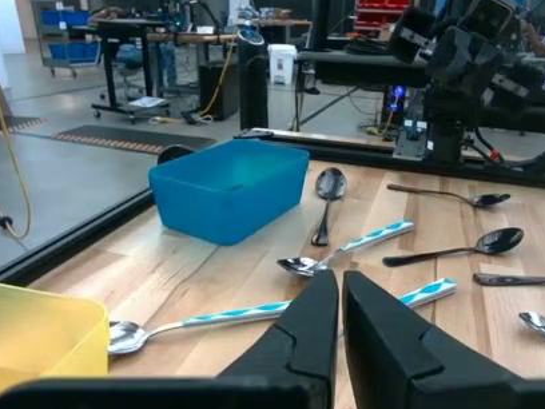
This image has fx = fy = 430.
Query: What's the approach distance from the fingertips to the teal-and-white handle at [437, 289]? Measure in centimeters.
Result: 24.8cm.
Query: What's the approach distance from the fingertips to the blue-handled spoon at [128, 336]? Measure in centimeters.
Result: 17.4cm.
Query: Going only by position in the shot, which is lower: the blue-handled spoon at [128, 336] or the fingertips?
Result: The blue-handled spoon at [128, 336].
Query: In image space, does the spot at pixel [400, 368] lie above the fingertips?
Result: No.
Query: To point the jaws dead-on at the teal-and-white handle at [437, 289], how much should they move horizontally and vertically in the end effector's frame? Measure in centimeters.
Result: Right 11.3cm / down 14.4cm.
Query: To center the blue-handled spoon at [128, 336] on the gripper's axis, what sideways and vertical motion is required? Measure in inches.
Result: Left 5.5in / down 5.5in.
